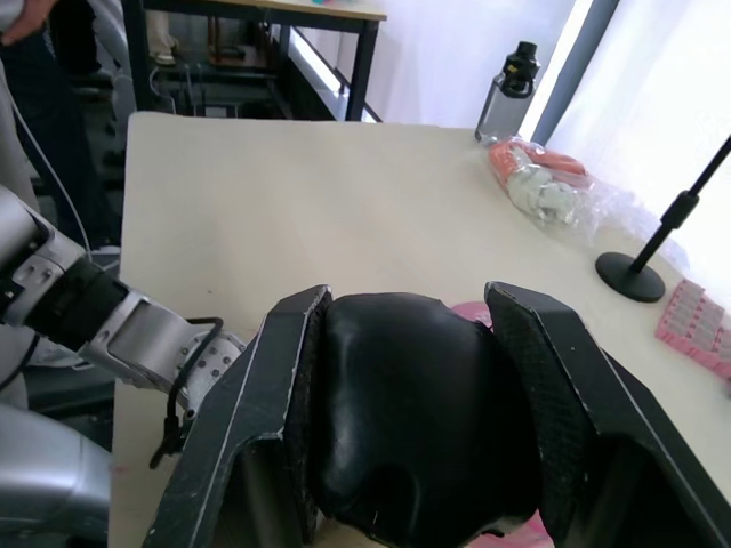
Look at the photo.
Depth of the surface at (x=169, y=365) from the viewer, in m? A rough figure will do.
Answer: The camera is 0.33 meters from the surface at (x=169, y=365).
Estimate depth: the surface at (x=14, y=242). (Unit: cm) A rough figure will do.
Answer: Its depth is about 29 centimeters.
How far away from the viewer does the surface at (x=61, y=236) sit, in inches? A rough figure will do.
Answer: Estimated at 13 inches.
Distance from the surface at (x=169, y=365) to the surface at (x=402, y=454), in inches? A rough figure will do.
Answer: That's roughly 12 inches.
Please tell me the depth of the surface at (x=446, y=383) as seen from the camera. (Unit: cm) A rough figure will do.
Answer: 7 centimeters from the camera.
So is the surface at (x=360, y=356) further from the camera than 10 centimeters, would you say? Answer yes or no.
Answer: no
